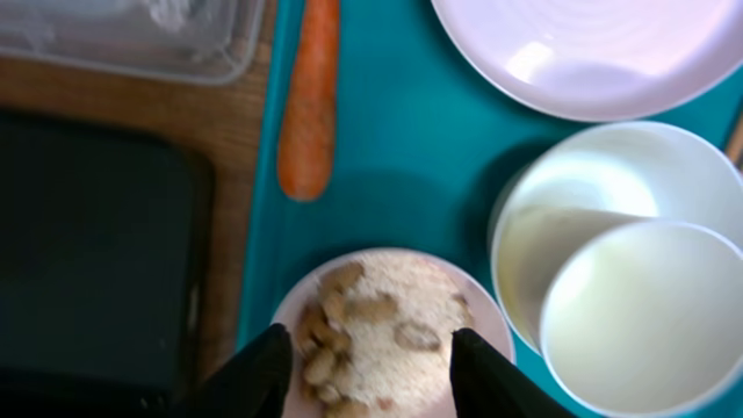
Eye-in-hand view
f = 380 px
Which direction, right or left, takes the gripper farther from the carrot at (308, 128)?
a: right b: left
a
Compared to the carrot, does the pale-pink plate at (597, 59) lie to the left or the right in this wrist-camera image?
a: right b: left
a
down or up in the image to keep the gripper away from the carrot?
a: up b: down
b
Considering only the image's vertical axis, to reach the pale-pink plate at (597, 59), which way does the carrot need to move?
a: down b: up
b
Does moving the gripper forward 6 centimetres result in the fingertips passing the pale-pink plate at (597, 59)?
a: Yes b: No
b
